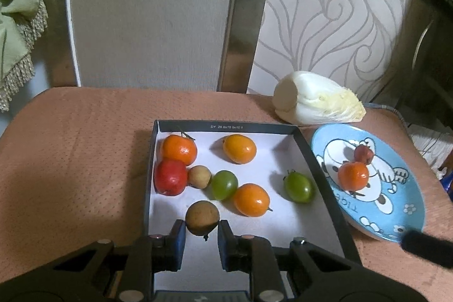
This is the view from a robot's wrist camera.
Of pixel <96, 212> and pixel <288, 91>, pixel <288, 91> is higher.
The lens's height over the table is 18.8 cm.
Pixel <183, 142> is 3.2 cm above the table.
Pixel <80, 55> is 5.0 cm above the table.
